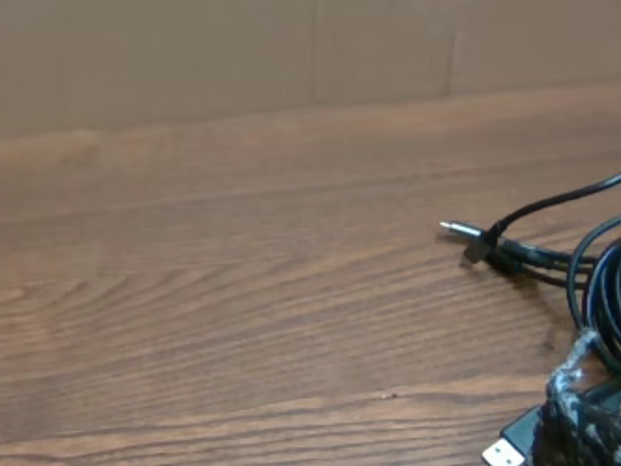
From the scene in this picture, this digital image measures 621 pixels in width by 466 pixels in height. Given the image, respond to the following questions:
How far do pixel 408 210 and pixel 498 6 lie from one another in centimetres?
28.9

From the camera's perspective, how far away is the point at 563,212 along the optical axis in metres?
0.459

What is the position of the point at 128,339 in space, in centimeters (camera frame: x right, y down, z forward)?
(-10.4, 6.1, 34.2)

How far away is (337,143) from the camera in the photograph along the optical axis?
1.824 feet

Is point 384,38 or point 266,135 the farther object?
point 384,38

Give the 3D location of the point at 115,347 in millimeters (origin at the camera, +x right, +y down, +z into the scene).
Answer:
(-110, 64, 337)

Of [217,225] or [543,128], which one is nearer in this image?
[217,225]

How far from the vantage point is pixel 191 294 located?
37.6 cm

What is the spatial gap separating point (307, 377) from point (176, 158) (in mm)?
277

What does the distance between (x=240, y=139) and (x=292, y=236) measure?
0.167m

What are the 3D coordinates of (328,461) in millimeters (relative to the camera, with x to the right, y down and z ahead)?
(7, 103, 282)

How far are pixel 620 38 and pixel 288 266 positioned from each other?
1.608ft

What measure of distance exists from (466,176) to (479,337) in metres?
0.186

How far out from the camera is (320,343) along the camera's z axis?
344 millimetres

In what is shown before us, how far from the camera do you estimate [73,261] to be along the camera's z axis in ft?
1.324

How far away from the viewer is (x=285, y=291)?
0.381 meters

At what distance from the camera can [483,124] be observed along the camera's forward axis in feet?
1.938

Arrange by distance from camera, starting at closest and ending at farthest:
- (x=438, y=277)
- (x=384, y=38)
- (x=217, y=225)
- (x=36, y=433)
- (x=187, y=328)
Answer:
(x=36, y=433), (x=187, y=328), (x=438, y=277), (x=217, y=225), (x=384, y=38)

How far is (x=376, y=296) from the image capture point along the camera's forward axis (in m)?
0.377

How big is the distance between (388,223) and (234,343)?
0.517 feet

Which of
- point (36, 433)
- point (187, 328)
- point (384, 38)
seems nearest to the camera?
point (36, 433)

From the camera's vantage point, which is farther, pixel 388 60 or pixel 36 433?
pixel 388 60

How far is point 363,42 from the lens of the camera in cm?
60.7
